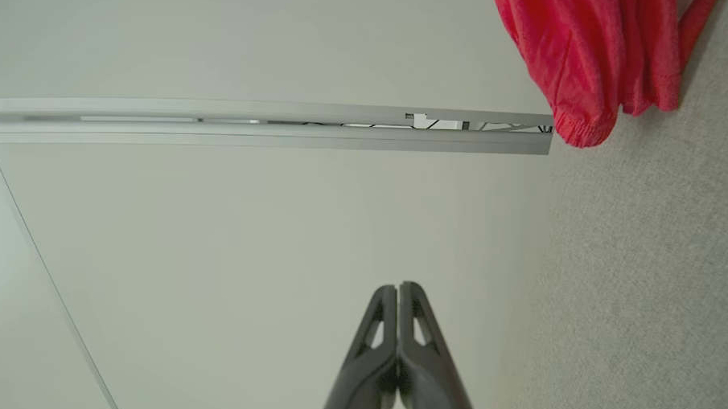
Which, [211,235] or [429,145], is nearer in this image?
[429,145]

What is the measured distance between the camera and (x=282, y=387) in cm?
95.4

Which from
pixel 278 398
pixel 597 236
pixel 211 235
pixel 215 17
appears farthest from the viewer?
pixel 278 398

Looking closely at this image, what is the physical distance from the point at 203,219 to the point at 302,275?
219mm

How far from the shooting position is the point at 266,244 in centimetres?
80.7

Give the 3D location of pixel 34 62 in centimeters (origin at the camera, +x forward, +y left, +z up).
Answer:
(71.4, 54.7, 23.4)

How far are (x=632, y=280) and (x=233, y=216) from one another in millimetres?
707

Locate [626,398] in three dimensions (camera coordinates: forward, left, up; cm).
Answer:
(20.0, -15.0, -11.1)

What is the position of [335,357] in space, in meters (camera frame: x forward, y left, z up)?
(0.905, 0.071, -0.365)

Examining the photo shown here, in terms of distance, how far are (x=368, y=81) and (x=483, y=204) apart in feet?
0.98

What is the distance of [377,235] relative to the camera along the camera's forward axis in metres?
0.78

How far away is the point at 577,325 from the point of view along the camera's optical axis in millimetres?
268

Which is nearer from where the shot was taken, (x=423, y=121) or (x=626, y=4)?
(x=626, y=4)

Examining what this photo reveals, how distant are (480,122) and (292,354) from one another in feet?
2.16

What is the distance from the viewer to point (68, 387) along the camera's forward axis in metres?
1.00

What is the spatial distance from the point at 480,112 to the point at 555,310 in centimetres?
44.2

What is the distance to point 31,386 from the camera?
1006 mm

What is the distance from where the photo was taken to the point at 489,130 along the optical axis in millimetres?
691

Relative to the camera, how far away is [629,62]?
0.613 ft

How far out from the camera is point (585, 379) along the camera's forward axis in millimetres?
250

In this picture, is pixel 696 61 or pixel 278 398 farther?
pixel 278 398

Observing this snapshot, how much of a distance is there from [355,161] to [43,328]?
2.768ft

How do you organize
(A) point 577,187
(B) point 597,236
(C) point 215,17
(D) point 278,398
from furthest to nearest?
(D) point 278,398 → (C) point 215,17 → (A) point 577,187 → (B) point 597,236
